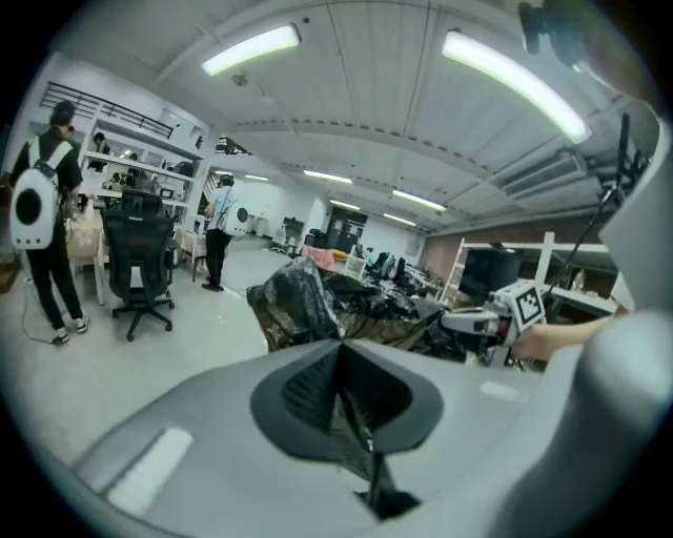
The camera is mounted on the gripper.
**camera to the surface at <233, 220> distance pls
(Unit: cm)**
164.9 cm

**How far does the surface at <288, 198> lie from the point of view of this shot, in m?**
4.704 m

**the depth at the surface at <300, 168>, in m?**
4.253 m

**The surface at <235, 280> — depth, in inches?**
95.7 in

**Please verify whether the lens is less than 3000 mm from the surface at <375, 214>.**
no

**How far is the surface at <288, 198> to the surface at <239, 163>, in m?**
2.316 m

